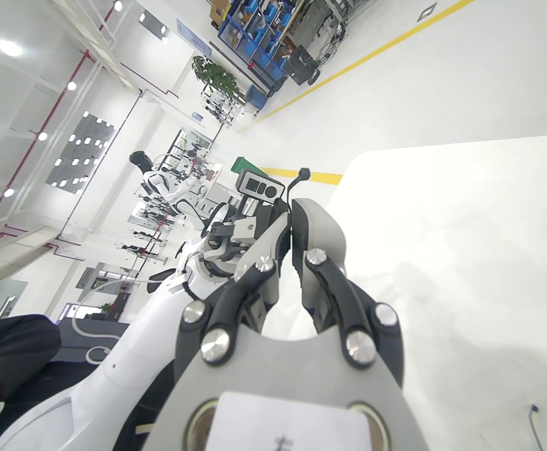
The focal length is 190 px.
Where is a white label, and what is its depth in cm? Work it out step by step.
Location: (248, 422)
Opposite edges: (213, 421), (367, 421)
Size in the image = 367 - 213 = 154 px
Actual size ~ 3.6 cm
Distance = focal length * actual size / size in the image = 190 * 3.6 / 154 = 4.4 cm
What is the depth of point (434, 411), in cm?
22.1
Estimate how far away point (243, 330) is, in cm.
6.4
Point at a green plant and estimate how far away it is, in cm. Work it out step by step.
Location: (207, 71)
Opposite edges: (210, 86), (222, 67)
Size in the image = sqrt((222 - 210)**2 + (86 - 67)**2) = 22 px
Actual size ~ 52.8 cm
Distance = focal length * actual size / size in the image = 190 * 52.8 / 22 = 456.0 cm
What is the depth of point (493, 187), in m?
0.27
